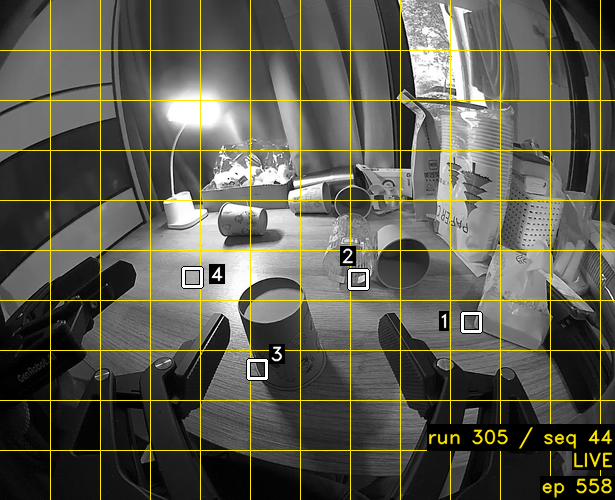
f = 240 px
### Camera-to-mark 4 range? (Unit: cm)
~36.4 centimeters.

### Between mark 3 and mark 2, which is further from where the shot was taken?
Mark 2.

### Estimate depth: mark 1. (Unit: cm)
~21.1 centimeters.

